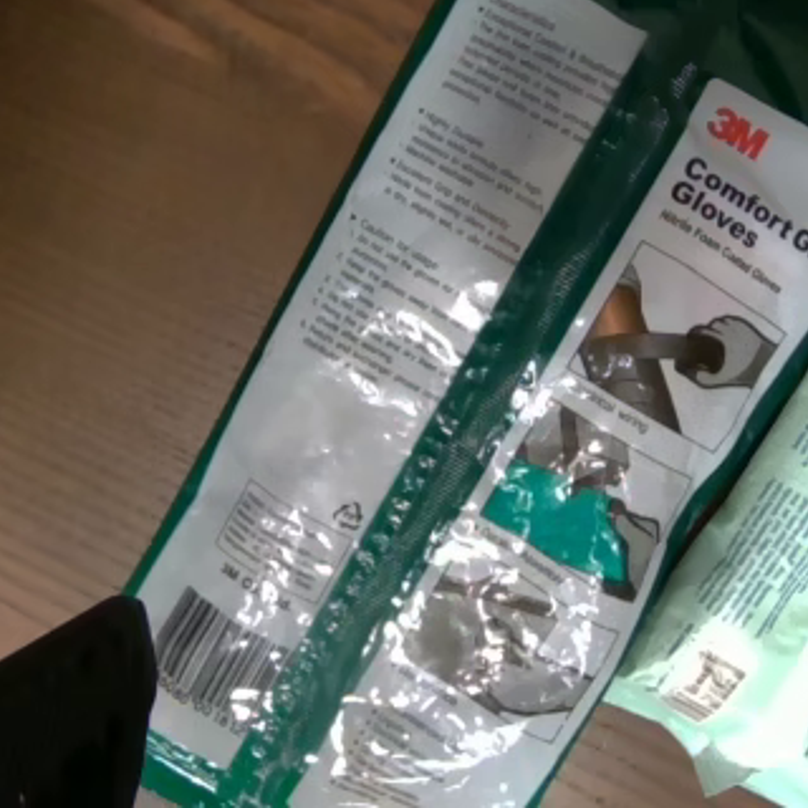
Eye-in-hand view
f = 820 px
- Say how the jaws should travel, in their own frame, to arrive at the green glove package seen at (662,135). Use millimeters.
- 47 millimeters right, 30 millimeters up and 144 millimeters forward to reach the green glove package seen at (662,135).
